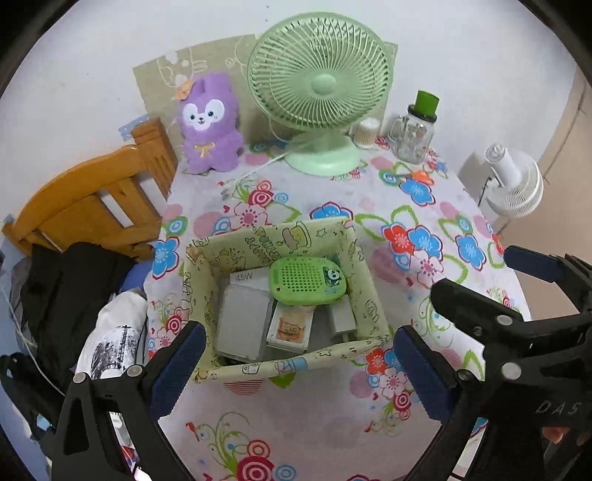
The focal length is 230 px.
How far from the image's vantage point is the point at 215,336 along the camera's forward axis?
251 millimetres

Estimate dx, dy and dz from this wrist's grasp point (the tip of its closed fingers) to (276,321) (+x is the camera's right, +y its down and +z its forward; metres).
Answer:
(-0.024, 0.033, 0.108)

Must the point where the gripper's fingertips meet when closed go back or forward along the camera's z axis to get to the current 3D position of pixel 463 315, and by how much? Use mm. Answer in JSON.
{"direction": "back", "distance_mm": 54}

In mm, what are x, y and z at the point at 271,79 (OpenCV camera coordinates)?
(-38, -246, 240)

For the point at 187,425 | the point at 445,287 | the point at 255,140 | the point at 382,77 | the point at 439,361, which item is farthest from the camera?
the point at 255,140

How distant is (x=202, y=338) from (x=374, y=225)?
34.4cm

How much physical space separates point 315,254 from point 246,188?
0.216 metres

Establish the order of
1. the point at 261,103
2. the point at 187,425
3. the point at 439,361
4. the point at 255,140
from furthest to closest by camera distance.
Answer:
the point at 255,140, the point at 261,103, the point at 187,425, the point at 439,361

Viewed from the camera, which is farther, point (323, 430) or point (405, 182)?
point (405, 182)

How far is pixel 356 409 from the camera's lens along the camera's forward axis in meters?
0.236

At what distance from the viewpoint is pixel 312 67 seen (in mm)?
218

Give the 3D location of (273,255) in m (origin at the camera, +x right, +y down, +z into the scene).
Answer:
(-0.031, -0.004, 0.292)

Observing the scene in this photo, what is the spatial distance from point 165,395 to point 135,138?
540mm

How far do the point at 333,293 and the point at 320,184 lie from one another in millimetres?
259

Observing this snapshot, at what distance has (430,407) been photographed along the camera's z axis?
0.065 metres

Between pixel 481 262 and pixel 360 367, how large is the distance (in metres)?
0.318

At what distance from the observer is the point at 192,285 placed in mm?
228

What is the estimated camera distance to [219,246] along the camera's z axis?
257 millimetres

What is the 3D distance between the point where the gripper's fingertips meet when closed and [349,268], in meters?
0.142

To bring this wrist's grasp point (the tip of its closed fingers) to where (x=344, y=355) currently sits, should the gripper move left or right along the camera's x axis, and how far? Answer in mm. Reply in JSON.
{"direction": "right", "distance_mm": 41}

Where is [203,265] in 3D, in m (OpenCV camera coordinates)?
(-0.117, 0.009, 0.265)

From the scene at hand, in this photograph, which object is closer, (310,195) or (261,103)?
(261,103)

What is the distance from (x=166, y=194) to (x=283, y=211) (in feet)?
1.216

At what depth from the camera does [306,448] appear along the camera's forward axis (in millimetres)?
211

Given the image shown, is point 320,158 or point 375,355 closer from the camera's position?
point 375,355

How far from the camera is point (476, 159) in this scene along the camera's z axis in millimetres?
653

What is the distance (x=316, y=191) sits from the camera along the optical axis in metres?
0.420
